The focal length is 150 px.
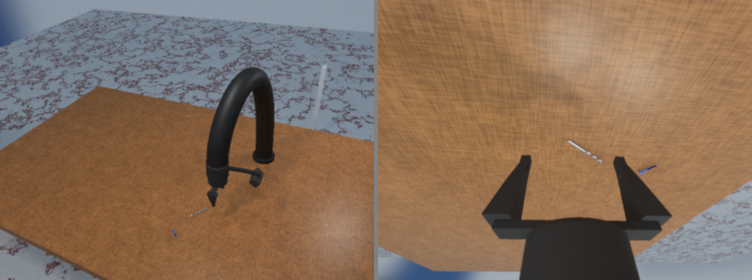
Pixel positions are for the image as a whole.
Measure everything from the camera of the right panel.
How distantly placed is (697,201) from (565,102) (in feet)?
1.33

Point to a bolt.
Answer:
(646, 169)

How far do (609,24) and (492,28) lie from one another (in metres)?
0.11

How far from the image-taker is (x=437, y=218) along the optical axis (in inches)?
16.12

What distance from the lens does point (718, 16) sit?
0.14 m

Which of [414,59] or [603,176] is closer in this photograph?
[414,59]

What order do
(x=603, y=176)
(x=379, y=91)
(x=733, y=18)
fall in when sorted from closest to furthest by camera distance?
(x=733, y=18) < (x=379, y=91) < (x=603, y=176)

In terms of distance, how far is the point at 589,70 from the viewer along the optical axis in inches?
6.57

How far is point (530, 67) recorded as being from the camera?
165 millimetres

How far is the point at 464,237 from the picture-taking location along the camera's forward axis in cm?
50.7

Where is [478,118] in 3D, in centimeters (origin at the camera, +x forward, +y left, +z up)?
(20.7, 11.6, 2.9)

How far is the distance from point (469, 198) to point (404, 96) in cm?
24.5

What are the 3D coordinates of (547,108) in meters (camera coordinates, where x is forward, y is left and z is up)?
(0.198, 0.022, 0.040)

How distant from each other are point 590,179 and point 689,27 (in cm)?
24.9

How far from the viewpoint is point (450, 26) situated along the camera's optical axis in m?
0.14

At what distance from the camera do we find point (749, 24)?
0.465 ft

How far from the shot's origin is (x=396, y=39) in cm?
14.8

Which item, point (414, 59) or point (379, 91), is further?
point (379, 91)
